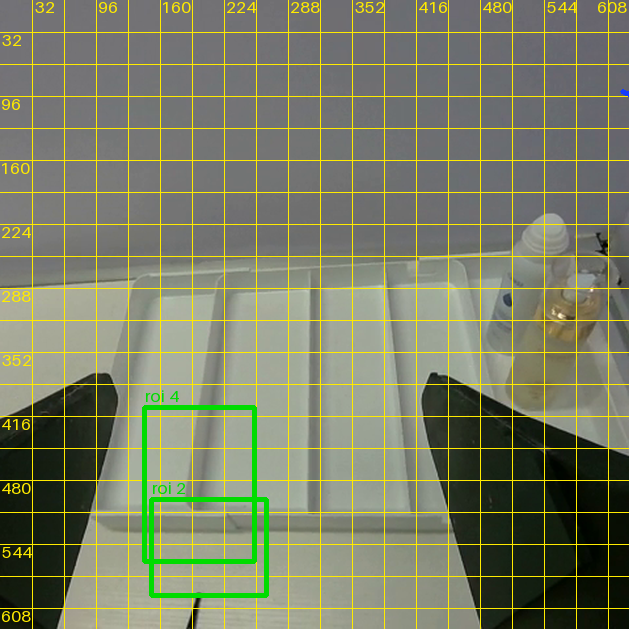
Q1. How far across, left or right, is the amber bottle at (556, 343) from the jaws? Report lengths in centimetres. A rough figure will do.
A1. right: 22cm

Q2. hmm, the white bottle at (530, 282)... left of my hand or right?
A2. right

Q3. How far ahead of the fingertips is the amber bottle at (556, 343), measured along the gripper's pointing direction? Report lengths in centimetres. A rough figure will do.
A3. approx. 15cm

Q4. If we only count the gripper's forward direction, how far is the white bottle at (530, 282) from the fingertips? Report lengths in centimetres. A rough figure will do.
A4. approx. 21cm

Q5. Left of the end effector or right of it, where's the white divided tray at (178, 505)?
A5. left

